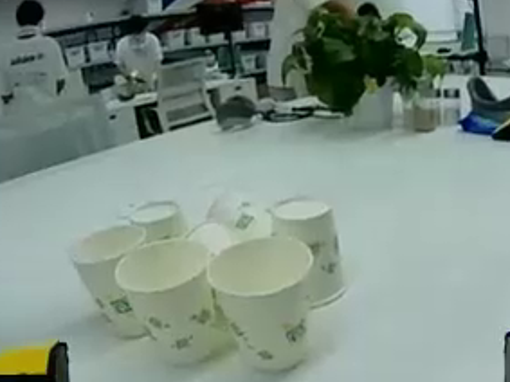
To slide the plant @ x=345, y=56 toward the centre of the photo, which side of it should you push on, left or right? Right
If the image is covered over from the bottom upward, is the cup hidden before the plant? Yes
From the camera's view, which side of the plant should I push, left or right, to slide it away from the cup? Left
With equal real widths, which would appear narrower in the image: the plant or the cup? The plant
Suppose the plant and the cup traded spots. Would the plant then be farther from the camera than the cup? No
